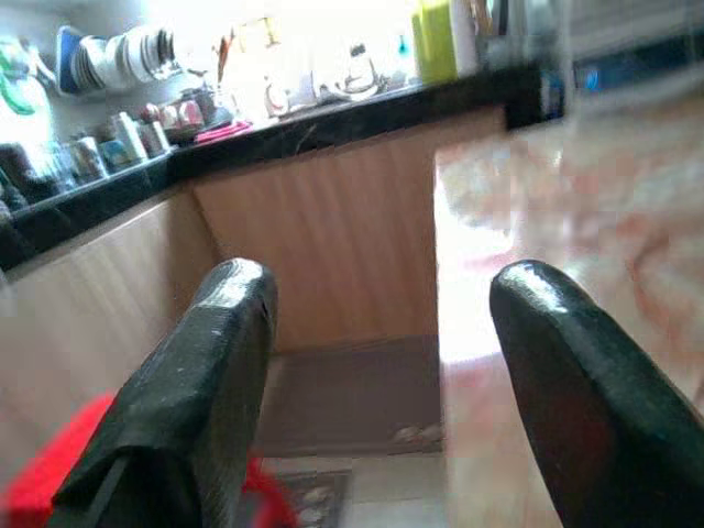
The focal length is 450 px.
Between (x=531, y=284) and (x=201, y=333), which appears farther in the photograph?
(x=531, y=284)

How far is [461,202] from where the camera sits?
0.562m

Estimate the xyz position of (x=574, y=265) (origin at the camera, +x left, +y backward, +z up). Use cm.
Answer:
(-17.4, -36.1, 0.1)

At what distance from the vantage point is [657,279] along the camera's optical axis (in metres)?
0.318

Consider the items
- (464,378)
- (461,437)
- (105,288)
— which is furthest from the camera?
(105,288)

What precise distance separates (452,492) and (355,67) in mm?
1353

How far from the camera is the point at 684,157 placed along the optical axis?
20.51 inches

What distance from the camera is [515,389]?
9.6 cm

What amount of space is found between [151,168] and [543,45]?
104.1 centimetres

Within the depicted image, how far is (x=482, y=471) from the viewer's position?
21.3cm

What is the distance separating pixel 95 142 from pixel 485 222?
134.0 cm

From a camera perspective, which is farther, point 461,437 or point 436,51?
point 436,51

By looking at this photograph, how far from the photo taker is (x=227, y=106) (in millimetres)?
1494

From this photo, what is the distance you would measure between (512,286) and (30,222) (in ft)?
3.458

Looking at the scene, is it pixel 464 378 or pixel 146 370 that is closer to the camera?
pixel 146 370

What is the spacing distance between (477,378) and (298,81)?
1.345 metres

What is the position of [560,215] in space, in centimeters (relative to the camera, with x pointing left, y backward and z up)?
(-20.5, -45.7, 5.3)

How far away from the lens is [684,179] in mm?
465

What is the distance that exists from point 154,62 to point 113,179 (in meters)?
0.553

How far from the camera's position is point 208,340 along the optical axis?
67 mm

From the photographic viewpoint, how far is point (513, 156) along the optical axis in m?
0.701

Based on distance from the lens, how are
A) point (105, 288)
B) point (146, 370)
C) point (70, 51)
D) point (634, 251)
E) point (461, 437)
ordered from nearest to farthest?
point (146, 370) → point (461, 437) → point (634, 251) → point (105, 288) → point (70, 51)

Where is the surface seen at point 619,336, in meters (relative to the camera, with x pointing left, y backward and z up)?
(-0.042, -0.072, -0.011)
